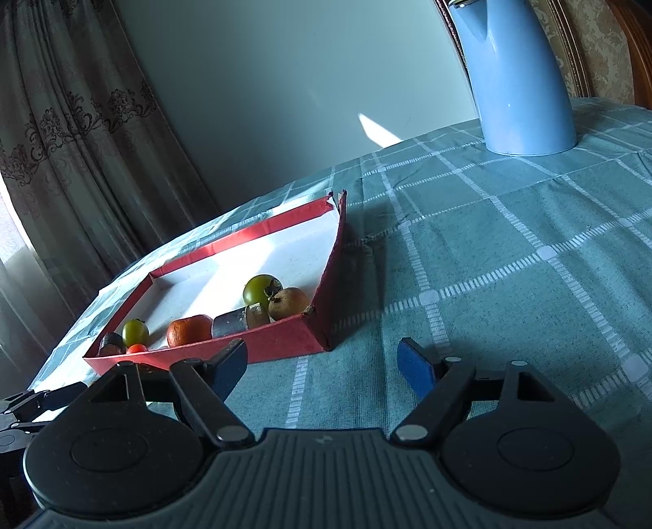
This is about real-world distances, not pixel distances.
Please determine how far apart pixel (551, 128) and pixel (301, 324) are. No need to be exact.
37 centimetres

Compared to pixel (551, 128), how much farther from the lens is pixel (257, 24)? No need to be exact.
57 centimetres

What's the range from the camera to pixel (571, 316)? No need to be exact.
12 centimetres

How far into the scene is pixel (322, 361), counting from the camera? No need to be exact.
19 centimetres

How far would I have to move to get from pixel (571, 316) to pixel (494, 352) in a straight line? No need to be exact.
5 centimetres

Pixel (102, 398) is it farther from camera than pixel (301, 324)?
no

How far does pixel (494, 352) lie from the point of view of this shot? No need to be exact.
13 centimetres

